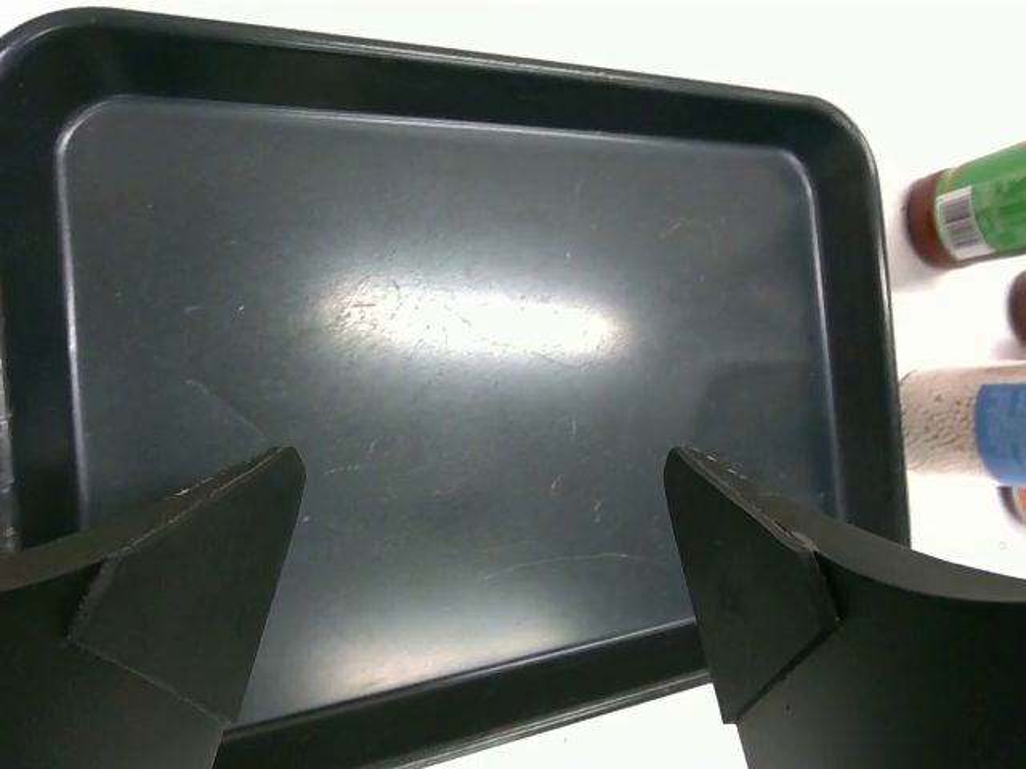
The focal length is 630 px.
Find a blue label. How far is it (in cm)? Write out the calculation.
Location: (999, 415)
Edges: (1000, 385), (1000, 483)
Size in the image = 483 − 385 = 98 px
Physical size ≈ 4.5 cm
Distance = focal length × physical size ÷ size in the image = 630 × 4.5 ÷ 98 = 28.9 cm
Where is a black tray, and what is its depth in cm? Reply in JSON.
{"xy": [483, 281], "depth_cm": 24.1}
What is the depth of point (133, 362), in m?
0.198
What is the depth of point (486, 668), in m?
0.235
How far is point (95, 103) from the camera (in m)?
0.194
